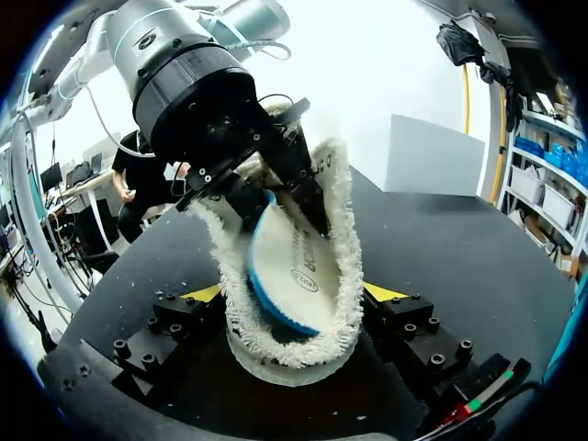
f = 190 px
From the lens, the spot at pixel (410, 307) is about 6.5 cm away.
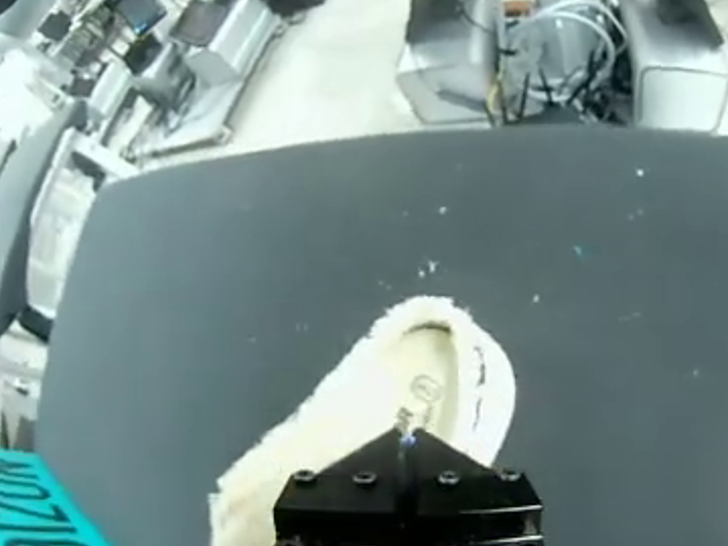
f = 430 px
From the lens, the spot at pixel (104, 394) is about 38.3 cm away.
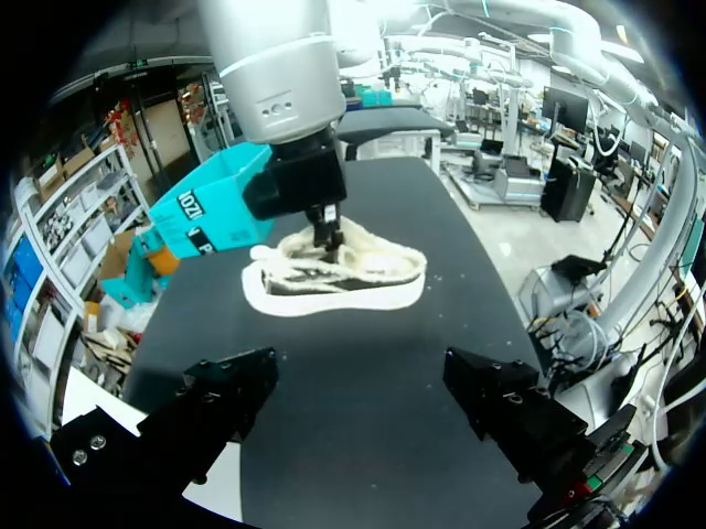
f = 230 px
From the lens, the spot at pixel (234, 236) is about 43.5 cm away.
